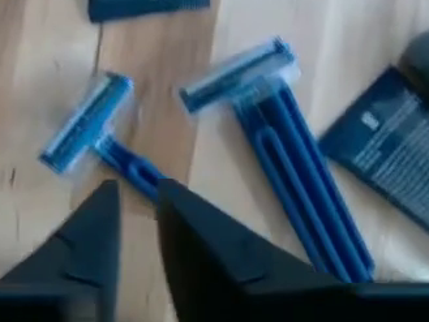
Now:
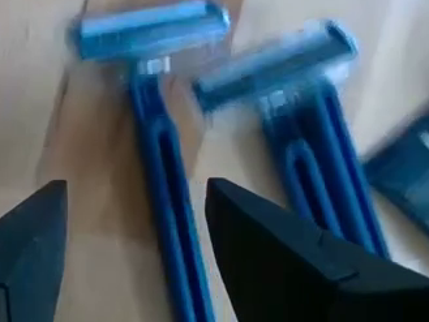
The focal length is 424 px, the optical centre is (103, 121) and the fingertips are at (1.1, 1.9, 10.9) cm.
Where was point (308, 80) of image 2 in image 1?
[266, 81]
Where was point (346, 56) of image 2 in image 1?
[290, 63]
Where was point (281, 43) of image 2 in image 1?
[241, 57]
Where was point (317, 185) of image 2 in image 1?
[283, 160]
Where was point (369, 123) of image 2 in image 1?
[321, 108]
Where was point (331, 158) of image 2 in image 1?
[292, 138]
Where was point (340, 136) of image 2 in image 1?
[297, 121]
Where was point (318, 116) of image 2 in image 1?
[278, 108]
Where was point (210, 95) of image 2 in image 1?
[194, 99]
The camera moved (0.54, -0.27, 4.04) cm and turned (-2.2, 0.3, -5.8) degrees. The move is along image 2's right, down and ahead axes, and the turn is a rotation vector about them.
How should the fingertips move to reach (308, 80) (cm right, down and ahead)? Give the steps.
In image 1: (266, 81)
Lens distortion: small
With the camera's turn undone = (266, 81) rotated by (2.2, -0.3, 5.8) degrees = (268, 81)
Disparity in x = 268 − 308 = -40 px
Pixels from centre = 268 − 103 = 165 px
Depth = (focal length × move right − pixels from centre × move ahead) ÷ disparity = (424 × 0.54 − 165 × 4.04) ÷ (-40) = (228.96 − 666.6) ÷ (-40) = -437.64 ÷ (-40) = 10.9 cm
Right of the camera = (x − centre x) × depth ÷ focal length = (308 − 103) × 10.9 ÷ 424 = 5.3 cm
Down from the camera = (y − centre y) × depth ÷ focal length = (80 − 121) × 10.9 ÷ 424 = -1.1 cm
Offset = (right, down, depth) − fingertips = (5.3, -1.1, 10.9) − (1.1, 1.9, 10.9) = (4.2, -3.0, 0.0) cm
Between the fingers? no
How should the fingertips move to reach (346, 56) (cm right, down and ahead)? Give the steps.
In image 1: (290, 63)
Lens distortion: small
With the camera's turn undone = (290, 63) rotated by (2.2, -0.3, 5.8) degrees = (294, 66)
Disparity in x = 294 − 346 = -52 px
Pixels from centre = 294 − 103 = 191 px
Depth = (focal length × move right − pixels from centre × move ahead) ÷ disparity = (424 × 0.54 − 191 × 4.04) ÷ (-52) = (228.96 − 771.64) ÷ (-52) = -542.68 ÷ (-52) = 10.4 cm
Right of the camera = (x − centre x) × depth ÷ focal length = (346 − 103) × 10.4 ÷ 424 = 6.0 cm
Down from the camera = (y − centre y) × depth ÷ focal length = (56 − 121) × 10.4 ÷ 424 = -1.6 cm
Offset = (right, down, depth) − fingertips = (6.0, -1.6, 10.4) − (1.1, 1.9, 10.9) = (4.9, -3.5, -0.5) cm
Between the fingers? no
